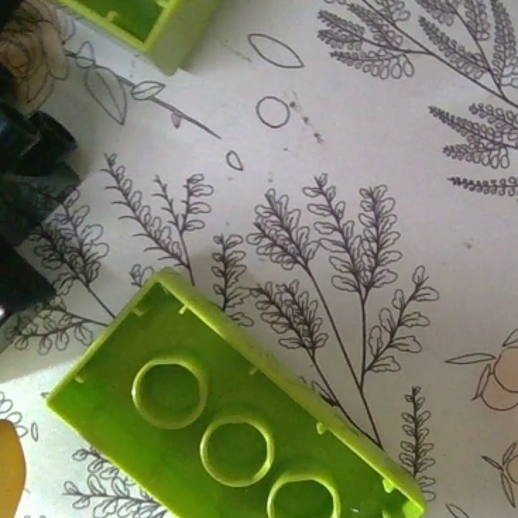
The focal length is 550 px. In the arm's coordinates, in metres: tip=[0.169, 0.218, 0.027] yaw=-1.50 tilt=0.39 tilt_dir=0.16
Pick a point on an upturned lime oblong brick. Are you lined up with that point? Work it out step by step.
Upturned lime oblong brick: pixel (237, 441)
Spot straight below the gripper: (277, 419)
Error right in the picture ≈ -0.007 m
Error up in the picture ≈ -0.004 m
Picture right, in the arm's axes = (cos(yaw), sin(yaw)) = (cos(-1.50), sin(-1.50)) = (0.071, -0.997)
Picture up, in the arm's axes = (-sin(yaw), cos(yaw)) = (0.997, 0.071)
Move = error right × picture right + error up × picture up = -0.007 × (0.071, -0.997) + (-0.004) × (0.997, 0.071) = (-0.004, 0.007) m
New position = tip + move = (0.169, 0.218) + (-0.004, 0.007) = (0.165, 0.225) m
Length of the move = √((-0.004)² + 0.007²) = 0.008 m
Lined up (within 0.02 m)? 0.008 < 0.02, so yes
